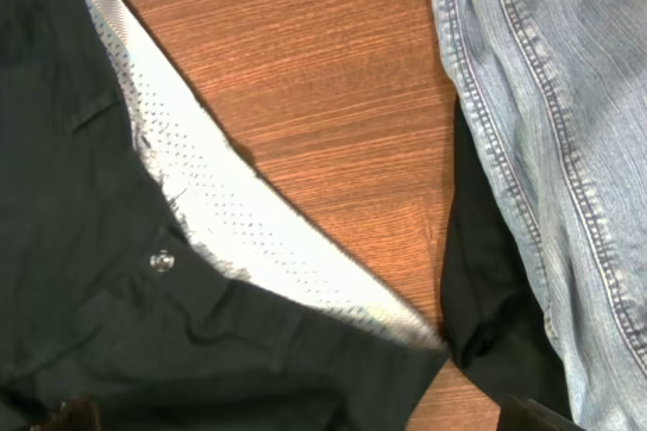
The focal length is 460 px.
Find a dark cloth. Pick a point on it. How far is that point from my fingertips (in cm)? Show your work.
Where the fingertips would meet: pixel (309, 417), depth ≈ 9.5 cm
Dark cloth: pixel (505, 356), depth ≈ 27.5 cm
Ahead = object depth - fingertip depth = 27.5 - 9.5 = 18.0 cm
Right of the fingertips ≈ 11.9 cm
Down from the fingertips ≈ 2.9 cm
Straight-line distance = √(ahead² + right² + down²) = √(18.0² + 11.9² + 2.9²) = 21.8 cm
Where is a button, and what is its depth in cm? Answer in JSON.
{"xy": [161, 259], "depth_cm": 32.5}
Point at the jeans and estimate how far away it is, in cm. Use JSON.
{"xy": [608, 84], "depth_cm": 24.2}
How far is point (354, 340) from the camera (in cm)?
30.3
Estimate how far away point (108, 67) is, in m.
0.332
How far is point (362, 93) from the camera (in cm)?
31.1
